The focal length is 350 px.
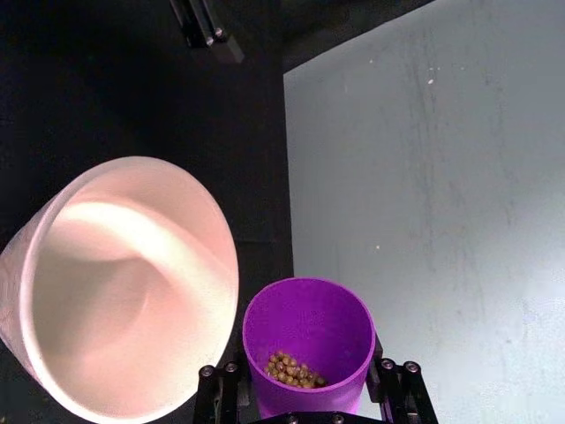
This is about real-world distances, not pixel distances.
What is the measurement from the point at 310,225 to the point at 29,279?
67.6 cm

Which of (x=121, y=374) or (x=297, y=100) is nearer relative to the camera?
(x=121, y=374)

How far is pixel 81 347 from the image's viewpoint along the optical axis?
0.207 m

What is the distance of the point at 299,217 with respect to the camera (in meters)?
0.802

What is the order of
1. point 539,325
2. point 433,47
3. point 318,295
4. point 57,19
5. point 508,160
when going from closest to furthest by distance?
1. point 318,295
2. point 57,19
3. point 539,325
4. point 508,160
5. point 433,47

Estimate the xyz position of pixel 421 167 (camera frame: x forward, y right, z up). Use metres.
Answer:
(0.682, 0.275, 0.089)

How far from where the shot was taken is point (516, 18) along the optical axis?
0.632 m

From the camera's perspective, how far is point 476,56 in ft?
2.155

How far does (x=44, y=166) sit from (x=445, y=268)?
0.635 meters

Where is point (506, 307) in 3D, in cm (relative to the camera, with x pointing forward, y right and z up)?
(58.8, 38.3, -16.3)

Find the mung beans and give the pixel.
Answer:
(291, 369)

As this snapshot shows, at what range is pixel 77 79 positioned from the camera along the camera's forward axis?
0.783 feet

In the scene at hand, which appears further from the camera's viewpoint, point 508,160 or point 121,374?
point 508,160

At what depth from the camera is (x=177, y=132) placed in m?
0.319

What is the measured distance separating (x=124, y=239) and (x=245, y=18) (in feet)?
1.132

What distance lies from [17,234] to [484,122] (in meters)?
0.709

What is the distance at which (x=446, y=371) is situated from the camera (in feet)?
2.039

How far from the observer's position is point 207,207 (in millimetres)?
225
